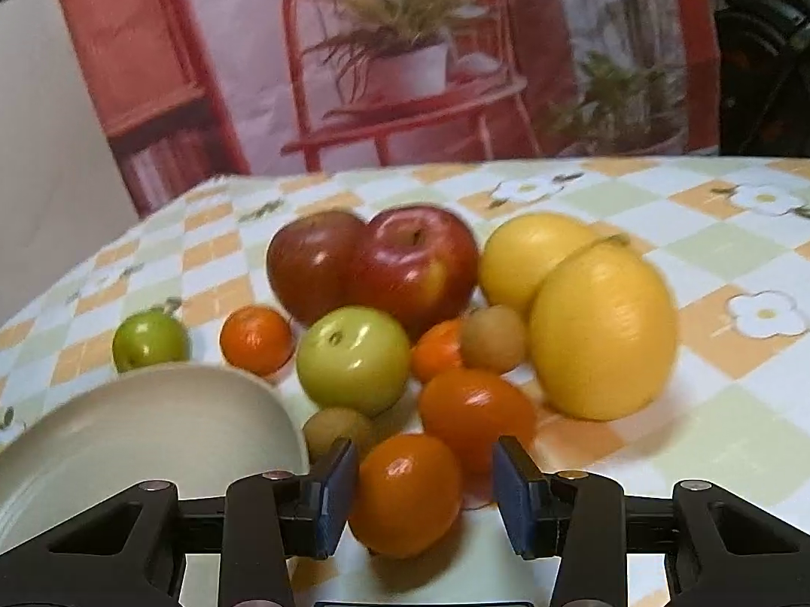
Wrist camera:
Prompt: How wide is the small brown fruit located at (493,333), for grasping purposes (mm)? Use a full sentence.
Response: From the image, the width of the small brown fruit located at (493,333) is estimated at 23 mm.

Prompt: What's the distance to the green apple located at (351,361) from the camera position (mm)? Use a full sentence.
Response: Measured from the camera, the green apple located at (351,361) is 212 mm away.

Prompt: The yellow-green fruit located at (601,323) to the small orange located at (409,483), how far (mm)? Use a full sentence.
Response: Taking depth into account, the yellow-green fruit located at (601,323) and the small orange located at (409,483) are 82 mm apart.

